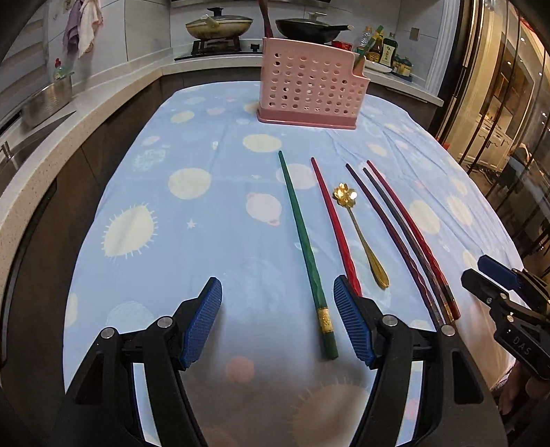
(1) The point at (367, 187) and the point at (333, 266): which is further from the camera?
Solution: The point at (367, 187)
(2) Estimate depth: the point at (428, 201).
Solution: ~9.6 inches
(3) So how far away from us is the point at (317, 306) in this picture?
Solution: ~5.8 inches
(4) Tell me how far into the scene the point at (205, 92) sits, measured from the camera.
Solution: ~16.6 inches
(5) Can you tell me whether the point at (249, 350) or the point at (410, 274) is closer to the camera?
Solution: The point at (249, 350)
